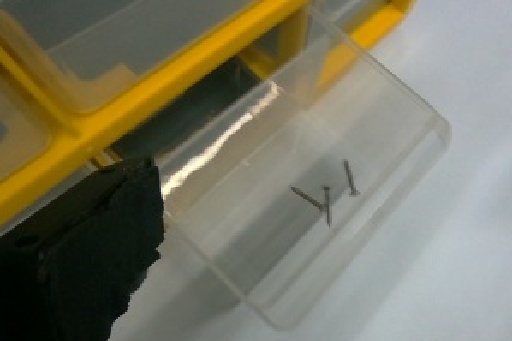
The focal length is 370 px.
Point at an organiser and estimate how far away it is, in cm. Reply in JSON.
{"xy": [288, 179], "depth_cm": 25.9}
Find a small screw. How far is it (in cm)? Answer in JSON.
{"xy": [346, 167], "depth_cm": 26.9}
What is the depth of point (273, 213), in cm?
24.8
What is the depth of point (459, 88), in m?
0.310
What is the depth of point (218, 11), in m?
0.145
